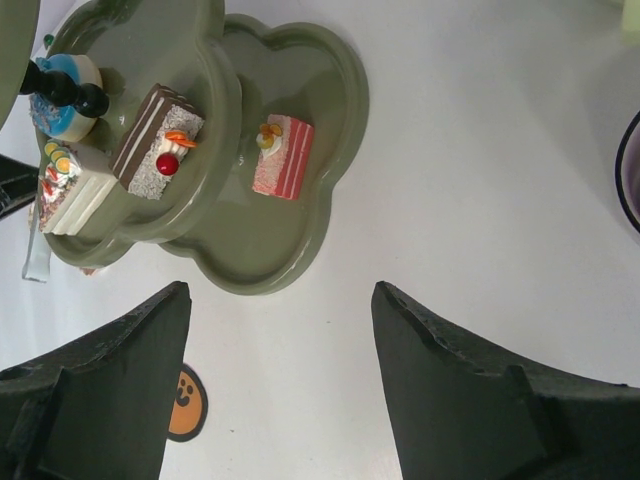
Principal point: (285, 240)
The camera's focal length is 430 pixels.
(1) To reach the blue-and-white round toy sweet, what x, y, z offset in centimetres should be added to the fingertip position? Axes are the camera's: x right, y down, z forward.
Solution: (-16.1, -10.2, 16.6)
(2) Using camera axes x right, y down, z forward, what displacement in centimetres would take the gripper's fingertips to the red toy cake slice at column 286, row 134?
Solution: (0.2, -10.2, 19.8)
